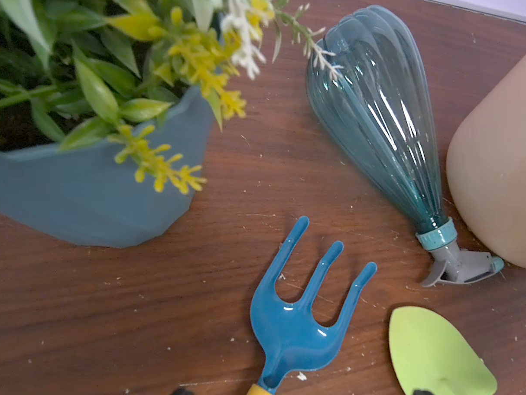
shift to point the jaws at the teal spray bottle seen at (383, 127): right: 6.6 centimeters, then up: 5.0 centimeters
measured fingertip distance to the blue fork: 11.1 centimeters
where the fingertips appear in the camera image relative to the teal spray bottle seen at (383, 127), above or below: below
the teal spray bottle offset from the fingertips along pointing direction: 17.5 centimeters
